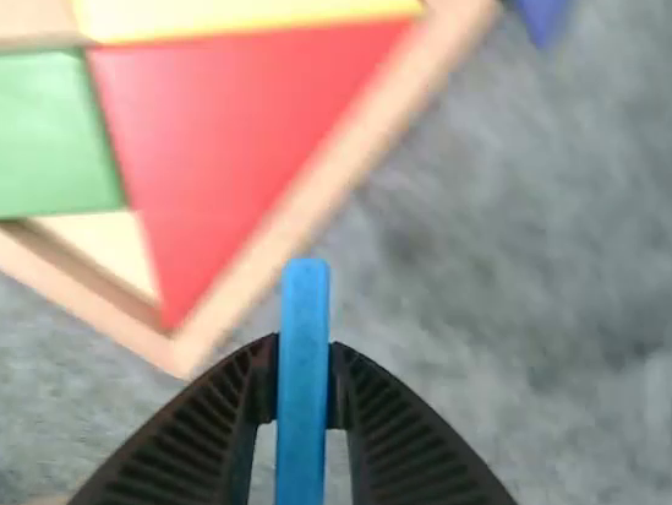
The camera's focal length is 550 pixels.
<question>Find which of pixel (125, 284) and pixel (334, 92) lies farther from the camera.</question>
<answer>Pixel (125, 284) is further away.</answer>
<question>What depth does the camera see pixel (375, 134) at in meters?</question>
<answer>0.125 meters.</answer>
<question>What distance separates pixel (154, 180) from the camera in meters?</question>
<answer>Roughly 0.128 meters from the viewpoint.</answer>
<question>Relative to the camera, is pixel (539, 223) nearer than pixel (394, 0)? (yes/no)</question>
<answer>no</answer>
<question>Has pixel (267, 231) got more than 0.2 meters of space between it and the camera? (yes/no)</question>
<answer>no</answer>
